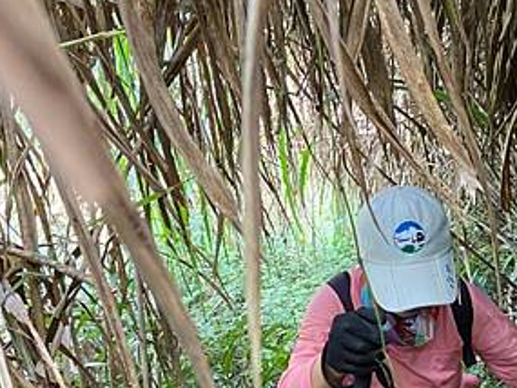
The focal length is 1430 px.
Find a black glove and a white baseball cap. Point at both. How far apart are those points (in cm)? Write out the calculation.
Black glove: pixel (354, 343), depth: about 295.9 cm
White baseball cap: pixel (407, 249), depth: about 301.7 cm
Offset across the image: about 22.6 cm
Depth offset = 301.7 - 295.9 = 5.8 cm
Distance = sqrt(offset across the image^2 + depth offset^2) = sqrt(22.6^2 + 5.8^2) = 23.3 cm
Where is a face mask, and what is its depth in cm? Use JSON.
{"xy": [405, 325], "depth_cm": 316.4}
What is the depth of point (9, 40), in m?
1.34
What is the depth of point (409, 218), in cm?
303.7
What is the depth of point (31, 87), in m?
1.34
